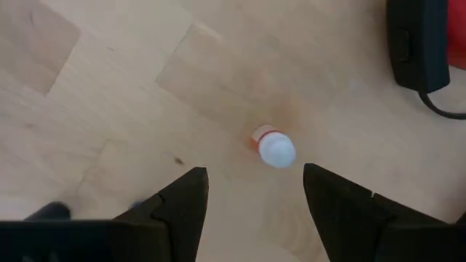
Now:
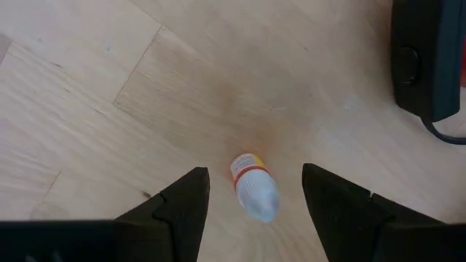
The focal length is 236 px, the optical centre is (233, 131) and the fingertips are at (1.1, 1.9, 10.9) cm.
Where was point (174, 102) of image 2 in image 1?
[205, 81]
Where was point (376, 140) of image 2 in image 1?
[379, 116]
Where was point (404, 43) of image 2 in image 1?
[397, 26]
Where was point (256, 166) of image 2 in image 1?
[273, 130]
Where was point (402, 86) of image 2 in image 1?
[398, 65]
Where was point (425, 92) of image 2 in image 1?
[418, 65]
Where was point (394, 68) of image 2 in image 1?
[391, 51]
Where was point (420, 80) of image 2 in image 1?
[412, 58]
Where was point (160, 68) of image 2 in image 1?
[194, 53]
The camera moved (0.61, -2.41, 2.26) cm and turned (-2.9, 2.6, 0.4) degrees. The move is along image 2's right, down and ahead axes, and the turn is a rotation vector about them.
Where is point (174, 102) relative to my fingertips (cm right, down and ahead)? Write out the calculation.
Same point in image 1: (205, 81)
Lens distortion: small
Without the rotation = (205, 81) rotated by (2.9, -2.6, -0.4) degrees = (193, 68)
Parallax in y = 68 - 102 = -34 px
Pixels from centre = 68 - 131 = -63 px
Depth = (focal length * move down - pixels from centre * move ahead) / parallax = (236 * (-2.41) - (-63) * 2.26) / (-34) = (-568.76 - (-142.38)) / (-34) = -426.38 / (-34) = 12.5 cm
Right of the camera = (x - centre x) * depth / focal length = (174 - 233) * 12.5 / 236 = -3.1 cm
Down from the camera = (y - centre y) * depth / focal length = (102 - 131) * 12.5 / 236 = -1.5 cm
From the fingertips = (right, down, depth) - fingertips = (-3.1, -1.5, 12.5) - (1.1, 1.9, 10.9) = (-4.2, -3.4, 1.6) cm
Between the fingers? no
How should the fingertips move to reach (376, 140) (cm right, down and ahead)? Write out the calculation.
Same point in image 1: (379, 116)
Lens distortion: small
Without the rotation = (379, 116) rotated by (2.9, -2.6, -0.4) degrees = (365, 104)
Parallax in y = 104 - 140 = -36 px
Pixels from centre = 104 - 131 = -27 px
Depth = (focal length * move down - pixels from centre * move ahead) / parallax = (236 * (-2.41) - (-27) * 2.26) / (-36) = (-568.76 - (-61.02)) / (-36) = -507.74 / (-36) = 14.1 cm
Right of the camera = (x - centre x) * depth / focal length = (376 - 233) * 14.1 / 236 = 8.5 cm
Down from the camera = (y - centre y) * depth / focal length = (140 - 131) * 14.1 / 236 = 0.5 cm
From the fingertips = (right, down, depth) - fingertips = (8.5, 0.5, 14.1) - (1.1, 1.9, 10.9) = (7.4, -1.4, 3.2) cm
Between the fingers? no
